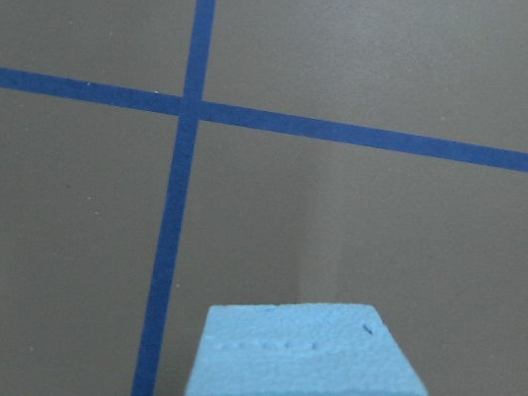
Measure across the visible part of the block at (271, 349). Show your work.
Physical size ≈ 5.6 cm
Endpoints: (198, 349), (399, 349)
Apparent size = 399 - 198 = 201 px
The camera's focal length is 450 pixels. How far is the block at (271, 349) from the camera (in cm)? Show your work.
Distance = focal length * physical size / apparent size = 450 * 5.6 / 201 = 12.5 cm
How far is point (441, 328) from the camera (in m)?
0.222
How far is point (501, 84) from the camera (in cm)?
24.1
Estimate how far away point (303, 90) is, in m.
0.233
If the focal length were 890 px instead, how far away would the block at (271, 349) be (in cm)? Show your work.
Distance = focal length * physical size / apparent size = 890 * 5.6 / 201 = 24.8 cm
